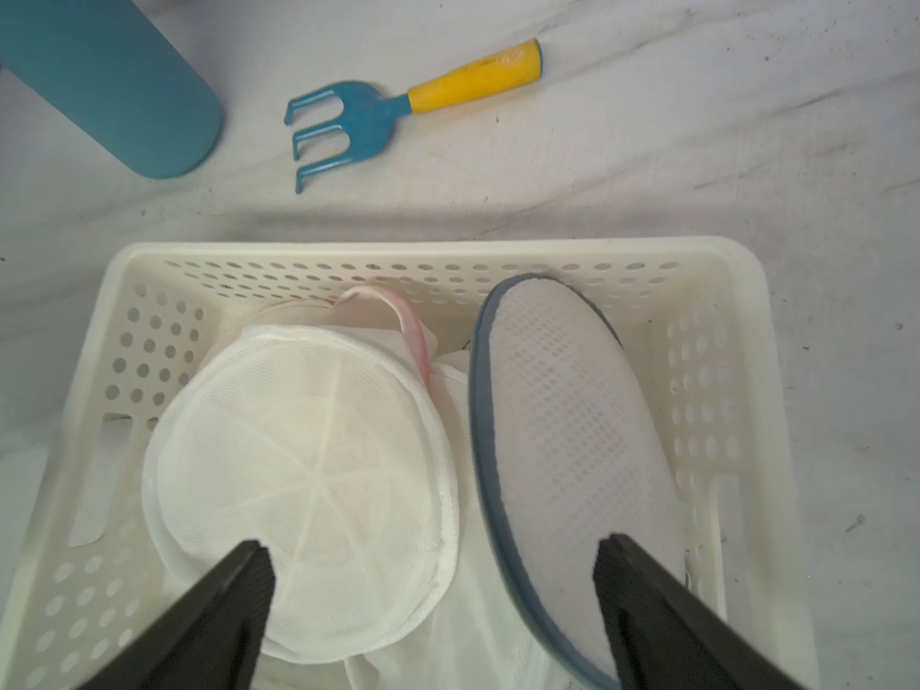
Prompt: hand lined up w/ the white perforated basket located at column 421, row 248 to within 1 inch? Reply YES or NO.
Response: NO

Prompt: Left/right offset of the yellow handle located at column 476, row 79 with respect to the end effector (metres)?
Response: 0.031 metres to the right

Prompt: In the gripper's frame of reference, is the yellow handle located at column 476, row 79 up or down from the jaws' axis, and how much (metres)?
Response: 0.119 metres up

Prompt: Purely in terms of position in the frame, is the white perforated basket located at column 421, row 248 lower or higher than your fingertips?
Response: higher

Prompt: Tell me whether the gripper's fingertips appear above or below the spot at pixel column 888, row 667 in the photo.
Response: above

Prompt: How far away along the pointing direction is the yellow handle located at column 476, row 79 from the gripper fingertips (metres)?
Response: 0.272 metres

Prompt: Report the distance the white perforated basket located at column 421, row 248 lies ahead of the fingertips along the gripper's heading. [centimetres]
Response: 13.0 centimetres

